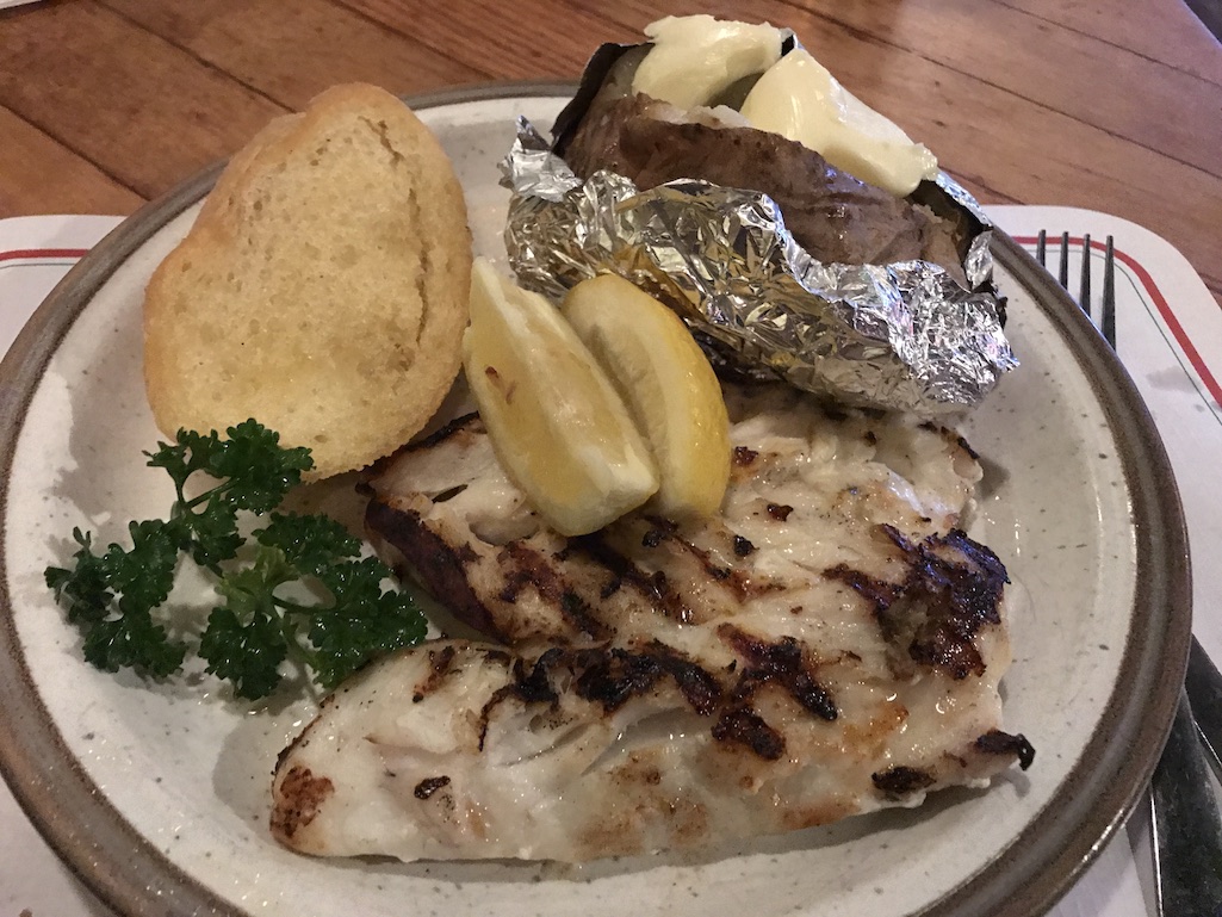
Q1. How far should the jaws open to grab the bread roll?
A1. About 0.083 m

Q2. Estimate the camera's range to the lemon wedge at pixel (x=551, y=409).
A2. About 0.262 m

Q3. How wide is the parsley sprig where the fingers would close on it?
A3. About 0.063 m

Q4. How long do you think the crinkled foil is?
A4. About 0.136 m

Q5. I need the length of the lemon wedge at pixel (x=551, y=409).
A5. About 0.068 m

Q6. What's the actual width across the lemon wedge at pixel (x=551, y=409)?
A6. About 0.031 m

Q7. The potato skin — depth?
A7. About 0.278 m

